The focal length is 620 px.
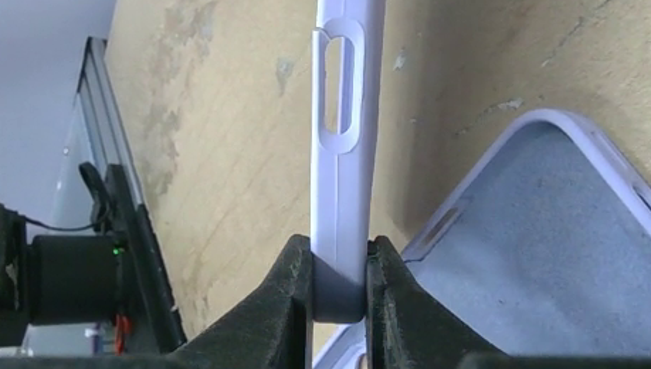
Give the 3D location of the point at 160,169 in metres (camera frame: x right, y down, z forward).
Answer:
(-0.114, -0.010, 0.431)

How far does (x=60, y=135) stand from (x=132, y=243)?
1.009 ft

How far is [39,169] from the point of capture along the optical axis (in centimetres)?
70.4

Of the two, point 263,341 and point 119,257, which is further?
point 119,257

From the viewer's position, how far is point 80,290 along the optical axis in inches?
16.39

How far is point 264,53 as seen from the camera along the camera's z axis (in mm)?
301

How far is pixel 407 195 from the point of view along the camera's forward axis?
20.4 cm

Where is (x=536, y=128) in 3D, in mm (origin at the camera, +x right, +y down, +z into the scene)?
(53, -14, 152)

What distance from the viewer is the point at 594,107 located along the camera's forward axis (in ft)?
0.480

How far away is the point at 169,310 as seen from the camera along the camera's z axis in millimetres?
392

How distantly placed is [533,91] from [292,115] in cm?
13.1

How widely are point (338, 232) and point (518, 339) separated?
6.4cm

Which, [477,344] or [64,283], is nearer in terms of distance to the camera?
[477,344]

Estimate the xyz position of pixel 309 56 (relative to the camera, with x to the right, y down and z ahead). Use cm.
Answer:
(-0.7, -5.5, 26.4)

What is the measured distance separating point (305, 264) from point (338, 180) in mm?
18

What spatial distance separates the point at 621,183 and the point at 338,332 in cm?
11.8

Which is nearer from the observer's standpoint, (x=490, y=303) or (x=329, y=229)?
(x=329, y=229)

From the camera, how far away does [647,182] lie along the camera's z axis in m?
0.134

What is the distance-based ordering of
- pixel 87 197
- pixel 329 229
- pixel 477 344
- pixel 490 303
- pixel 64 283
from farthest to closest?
pixel 87 197, pixel 64 283, pixel 490 303, pixel 329 229, pixel 477 344

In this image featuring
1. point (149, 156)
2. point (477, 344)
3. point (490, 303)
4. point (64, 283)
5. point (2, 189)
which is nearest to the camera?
point (477, 344)

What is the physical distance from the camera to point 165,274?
40.8 cm

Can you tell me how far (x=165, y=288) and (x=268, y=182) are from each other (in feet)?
0.498

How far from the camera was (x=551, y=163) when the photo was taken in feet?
0.498
